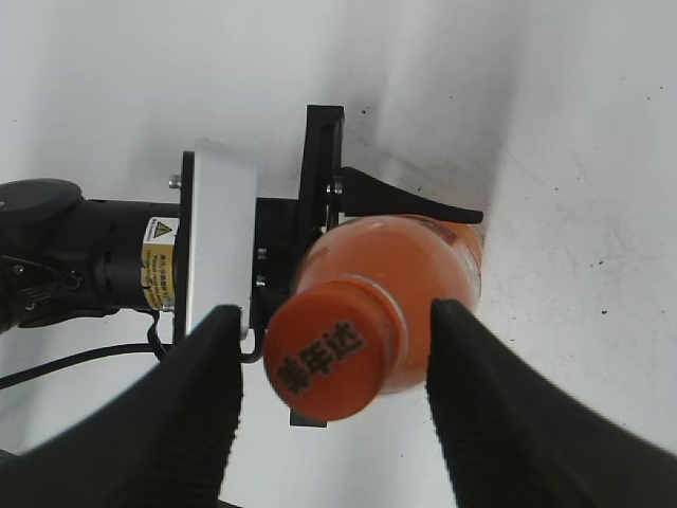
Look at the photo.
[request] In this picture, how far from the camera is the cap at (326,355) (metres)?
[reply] around 0.107 m
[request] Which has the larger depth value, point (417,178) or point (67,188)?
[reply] point (417,178)
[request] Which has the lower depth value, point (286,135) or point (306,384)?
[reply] point (306,384)
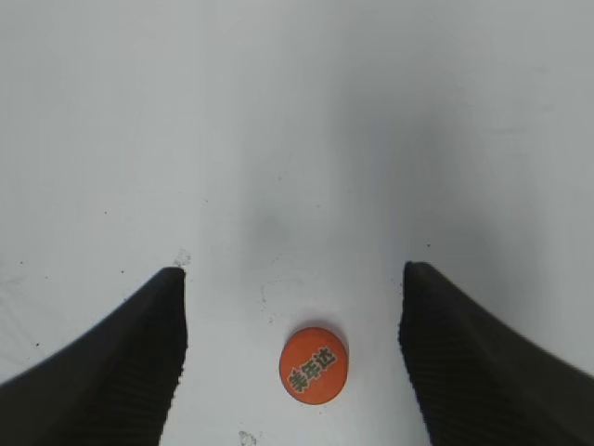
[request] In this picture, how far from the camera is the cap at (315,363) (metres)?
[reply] around 0.173 m
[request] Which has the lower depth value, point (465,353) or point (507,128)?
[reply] point (465,353)
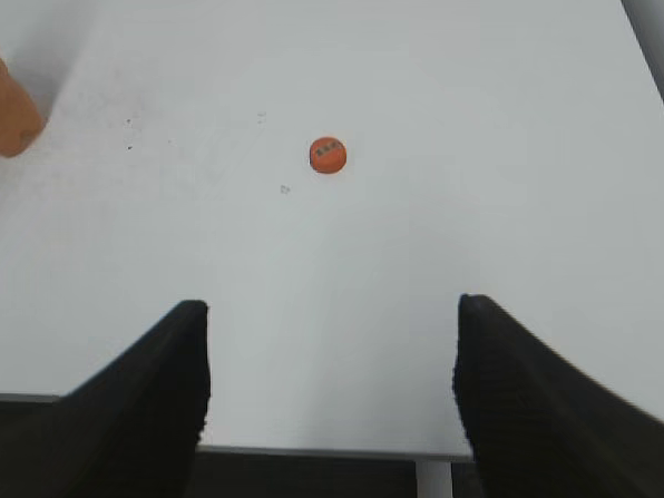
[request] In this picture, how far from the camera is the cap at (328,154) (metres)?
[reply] around 0.411 m
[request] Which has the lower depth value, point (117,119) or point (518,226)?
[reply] point (518,226)
